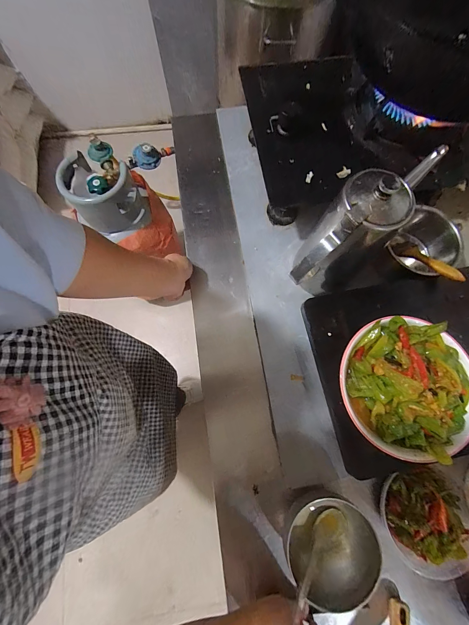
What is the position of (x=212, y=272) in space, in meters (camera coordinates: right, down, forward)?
(-0.044, -0.079, 0.530)

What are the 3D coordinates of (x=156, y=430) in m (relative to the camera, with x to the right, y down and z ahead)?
(-0.185, 0.282, 0.642)

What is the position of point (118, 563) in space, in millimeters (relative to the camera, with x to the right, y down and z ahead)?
(-434, 941, 1010)

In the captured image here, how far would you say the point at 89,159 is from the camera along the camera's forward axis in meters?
0.814

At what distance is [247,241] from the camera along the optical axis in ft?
1.782

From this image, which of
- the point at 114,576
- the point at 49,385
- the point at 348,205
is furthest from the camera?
the point at 114,576

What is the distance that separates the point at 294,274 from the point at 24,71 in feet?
5.635

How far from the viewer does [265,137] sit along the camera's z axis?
0.490m

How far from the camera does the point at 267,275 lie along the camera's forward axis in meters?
0.520

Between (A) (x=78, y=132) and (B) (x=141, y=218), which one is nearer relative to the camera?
(B) (x=141, y=218)

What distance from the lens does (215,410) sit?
85.6cm

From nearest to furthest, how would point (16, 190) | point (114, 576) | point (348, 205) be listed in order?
1. point (16, 190)
2. point (348, 205)
3. point (114, 576)

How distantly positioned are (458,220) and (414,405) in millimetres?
455

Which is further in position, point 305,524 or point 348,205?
point 305,524

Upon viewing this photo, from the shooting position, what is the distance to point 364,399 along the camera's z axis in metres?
0.393

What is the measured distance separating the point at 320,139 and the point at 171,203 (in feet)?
3.526

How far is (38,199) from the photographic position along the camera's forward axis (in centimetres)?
26.6

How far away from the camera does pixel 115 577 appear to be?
3.223ft

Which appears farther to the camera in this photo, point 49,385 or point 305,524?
point 305,524

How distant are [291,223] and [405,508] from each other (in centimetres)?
51.6

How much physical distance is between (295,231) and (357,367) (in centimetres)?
29.0

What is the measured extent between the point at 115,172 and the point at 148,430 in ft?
2.421

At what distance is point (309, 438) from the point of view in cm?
45.2
